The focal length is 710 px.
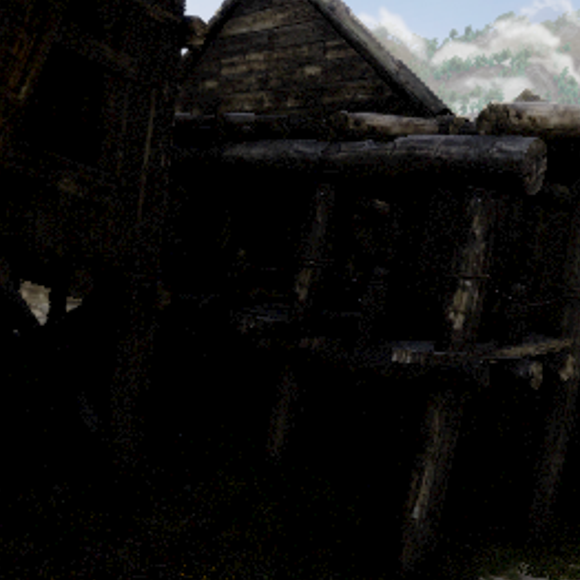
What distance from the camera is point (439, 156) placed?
27.1 ft

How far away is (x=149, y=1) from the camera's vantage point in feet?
27.1

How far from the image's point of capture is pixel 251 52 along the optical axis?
48.3 ft

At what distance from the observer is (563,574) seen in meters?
7.75

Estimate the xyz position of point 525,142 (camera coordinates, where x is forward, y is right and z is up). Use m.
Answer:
(7.67, 2.45, 1.44)

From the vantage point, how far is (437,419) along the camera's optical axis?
7.60 metres

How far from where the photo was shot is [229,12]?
15212 millimetres

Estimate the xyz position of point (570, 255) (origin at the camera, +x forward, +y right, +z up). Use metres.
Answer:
(9.36, 3.66, 0.38)

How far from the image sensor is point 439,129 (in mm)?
11061

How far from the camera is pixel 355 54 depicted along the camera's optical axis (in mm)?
12662

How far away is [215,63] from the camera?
51.0 feet
